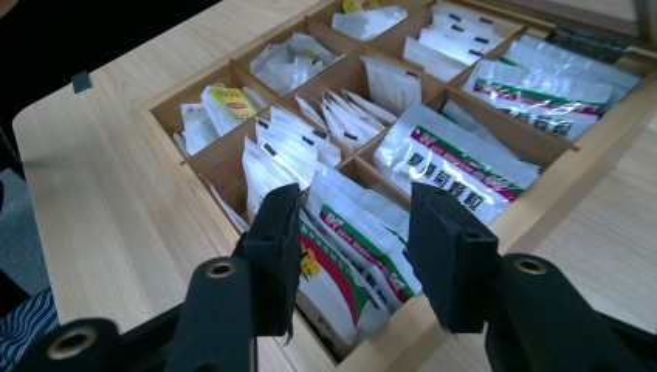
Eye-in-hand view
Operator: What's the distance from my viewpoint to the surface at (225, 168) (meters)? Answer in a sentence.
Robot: I'd estimate 0.209 meters.
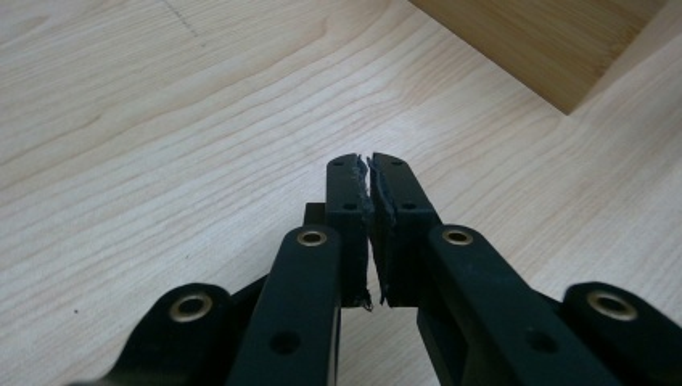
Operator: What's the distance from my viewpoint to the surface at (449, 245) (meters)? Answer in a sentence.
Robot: I'd estimate 0.074 meters.
